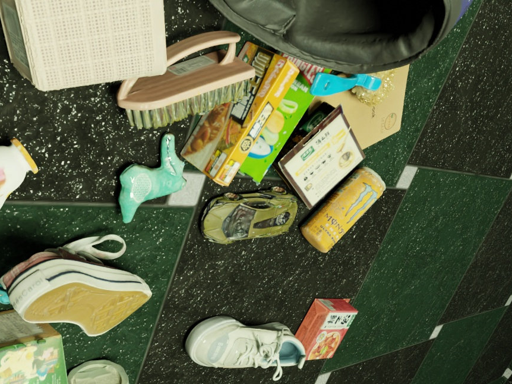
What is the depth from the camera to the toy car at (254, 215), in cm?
75.1
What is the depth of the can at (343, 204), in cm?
86.9
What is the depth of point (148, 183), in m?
0.602
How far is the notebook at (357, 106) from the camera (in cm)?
81.5
